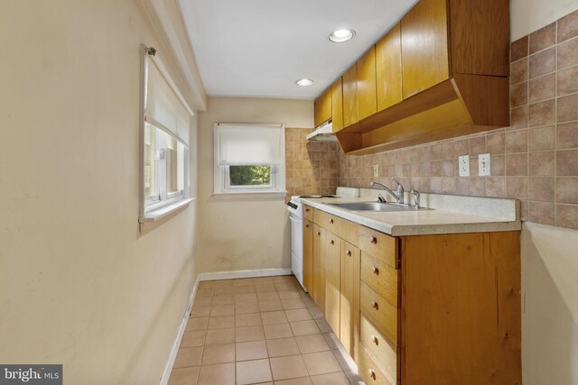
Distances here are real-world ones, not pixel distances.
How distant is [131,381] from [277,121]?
9.78 ft

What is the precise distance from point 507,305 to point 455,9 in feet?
4.74

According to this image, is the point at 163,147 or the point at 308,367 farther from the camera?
the point at 163,147

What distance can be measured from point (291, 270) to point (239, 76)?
7.74 ft

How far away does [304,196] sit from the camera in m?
3.51

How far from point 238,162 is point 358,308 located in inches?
91.8

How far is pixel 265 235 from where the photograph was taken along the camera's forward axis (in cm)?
357

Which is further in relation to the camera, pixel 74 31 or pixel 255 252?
pixel 255 252

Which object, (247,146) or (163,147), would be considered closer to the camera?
(163,147)

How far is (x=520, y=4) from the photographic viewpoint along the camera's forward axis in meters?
1.35

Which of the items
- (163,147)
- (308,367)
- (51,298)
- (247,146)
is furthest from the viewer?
(247,146)

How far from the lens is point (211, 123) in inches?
135

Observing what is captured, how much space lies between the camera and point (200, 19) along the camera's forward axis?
6.02ft

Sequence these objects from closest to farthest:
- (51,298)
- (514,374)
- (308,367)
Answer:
(51,298) < (514,374) < (308,367)

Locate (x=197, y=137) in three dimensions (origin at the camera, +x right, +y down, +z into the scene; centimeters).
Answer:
(-109, -66, 337)

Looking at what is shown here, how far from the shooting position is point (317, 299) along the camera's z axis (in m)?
2.49

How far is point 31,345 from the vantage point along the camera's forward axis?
58cm

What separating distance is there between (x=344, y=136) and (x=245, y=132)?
1262 millimetres

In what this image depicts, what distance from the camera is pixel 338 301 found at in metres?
1.97

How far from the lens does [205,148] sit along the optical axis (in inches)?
134

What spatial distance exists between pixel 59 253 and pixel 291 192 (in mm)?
2986

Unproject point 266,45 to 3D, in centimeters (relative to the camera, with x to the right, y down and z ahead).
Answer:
(-17, -114, 220)

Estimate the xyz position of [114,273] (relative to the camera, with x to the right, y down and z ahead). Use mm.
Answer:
(-604, 281, 980)
